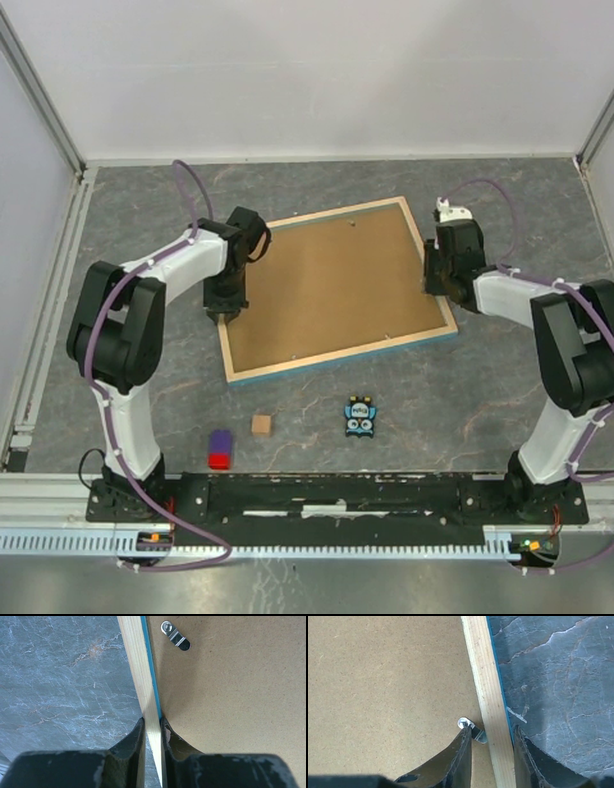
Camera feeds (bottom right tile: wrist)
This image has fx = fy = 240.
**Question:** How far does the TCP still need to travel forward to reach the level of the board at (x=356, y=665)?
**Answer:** 1.5 inches

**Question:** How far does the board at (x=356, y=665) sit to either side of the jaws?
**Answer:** Left: 3.5 inches

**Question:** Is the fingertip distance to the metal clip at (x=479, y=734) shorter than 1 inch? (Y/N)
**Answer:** Y

